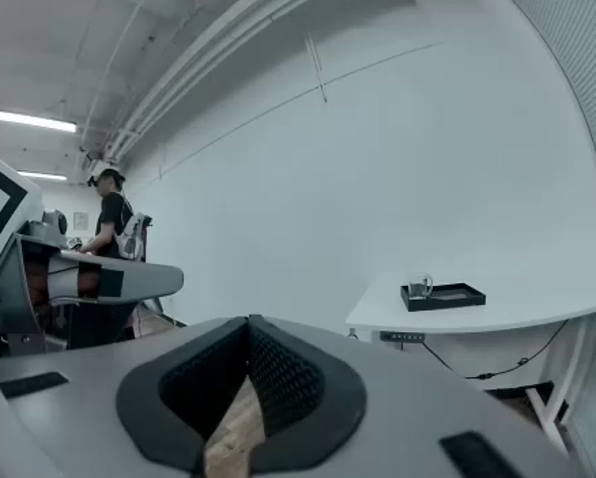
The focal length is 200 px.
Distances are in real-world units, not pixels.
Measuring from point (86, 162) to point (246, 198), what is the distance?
158.52 inches

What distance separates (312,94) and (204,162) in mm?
1241

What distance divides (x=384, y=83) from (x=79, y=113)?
4254 millimetres

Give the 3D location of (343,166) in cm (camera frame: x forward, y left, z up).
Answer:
(125.6, -29.5, 44.1)

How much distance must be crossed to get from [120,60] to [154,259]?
285.7 cm

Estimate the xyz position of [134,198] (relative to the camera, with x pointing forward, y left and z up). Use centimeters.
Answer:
(281.5, 283.5, 66.8)

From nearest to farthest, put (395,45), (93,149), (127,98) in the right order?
(395,45) < (127,98) < (93,149)

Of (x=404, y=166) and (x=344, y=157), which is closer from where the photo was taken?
(x=404, y=166)

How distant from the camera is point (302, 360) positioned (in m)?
0.07

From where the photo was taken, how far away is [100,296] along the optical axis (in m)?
0.10

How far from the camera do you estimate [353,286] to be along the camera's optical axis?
1276mm

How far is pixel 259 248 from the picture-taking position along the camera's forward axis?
1.58m

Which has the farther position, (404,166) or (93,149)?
(93,149)

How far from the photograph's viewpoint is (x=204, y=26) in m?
1.29

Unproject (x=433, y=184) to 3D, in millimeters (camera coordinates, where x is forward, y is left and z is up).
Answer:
(1040, -740, 269)

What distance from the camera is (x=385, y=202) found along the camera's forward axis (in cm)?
116.3

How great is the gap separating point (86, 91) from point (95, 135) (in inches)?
37.42

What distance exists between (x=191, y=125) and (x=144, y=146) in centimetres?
146.3

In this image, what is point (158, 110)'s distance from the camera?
1719mm

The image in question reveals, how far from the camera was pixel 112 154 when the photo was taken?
2.28m

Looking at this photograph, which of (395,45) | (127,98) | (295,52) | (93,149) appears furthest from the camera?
(93,149)

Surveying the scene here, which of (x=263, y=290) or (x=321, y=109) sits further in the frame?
(x=263, y=290)

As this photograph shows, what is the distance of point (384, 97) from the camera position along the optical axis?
1.09 metres
